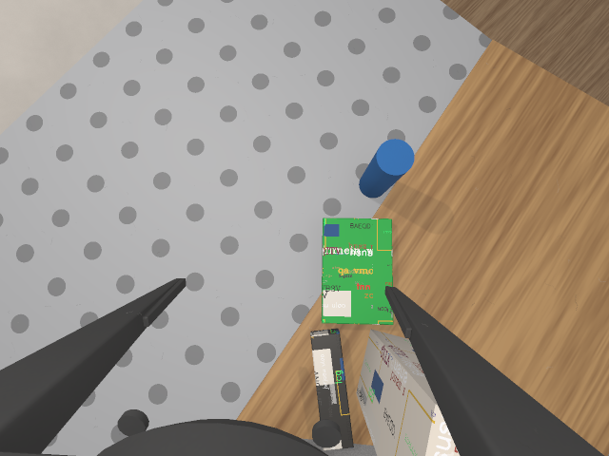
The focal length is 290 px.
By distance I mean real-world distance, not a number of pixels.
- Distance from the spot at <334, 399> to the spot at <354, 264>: 10.9 centimeters
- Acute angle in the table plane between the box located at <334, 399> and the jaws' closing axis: 81 degrees
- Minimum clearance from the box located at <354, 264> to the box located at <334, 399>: 0.6 centimeters
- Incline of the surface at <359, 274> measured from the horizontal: 0 degrees
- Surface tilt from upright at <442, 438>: 90 degrees
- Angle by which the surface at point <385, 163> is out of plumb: 89 degrees
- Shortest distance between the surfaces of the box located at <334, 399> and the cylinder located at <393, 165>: 12.1 centimeters
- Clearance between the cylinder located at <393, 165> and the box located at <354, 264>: 2.1 centimeters
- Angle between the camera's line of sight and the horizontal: 83 degrees
